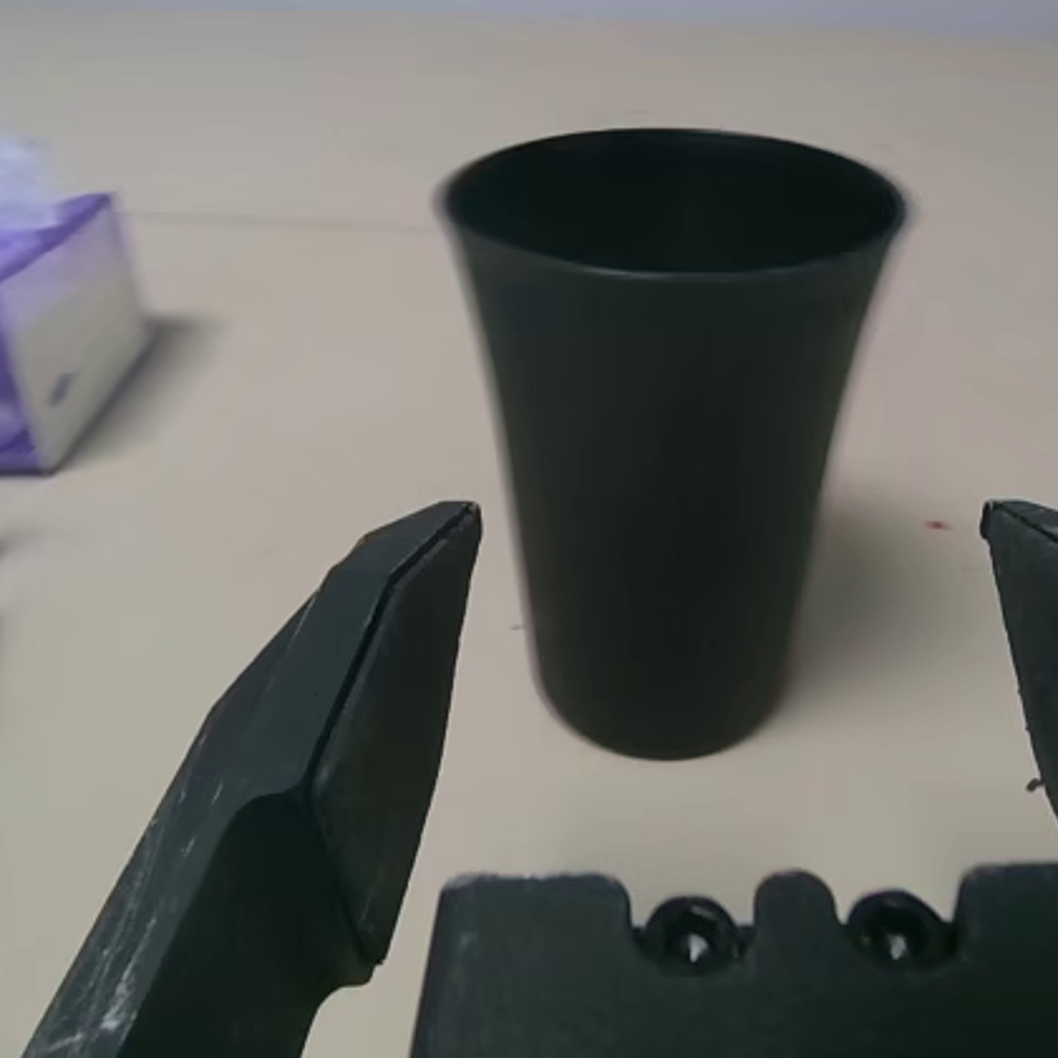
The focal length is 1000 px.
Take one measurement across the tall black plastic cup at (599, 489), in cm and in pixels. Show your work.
Real span ≈ 12.8 cm
Edges: (546, 693), (693, 132)
Span in the image = √((693 - 546)² + (693 - 132)²) = 580 px
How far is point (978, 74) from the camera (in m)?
0.837
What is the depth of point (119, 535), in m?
0.282
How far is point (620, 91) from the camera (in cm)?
75.4
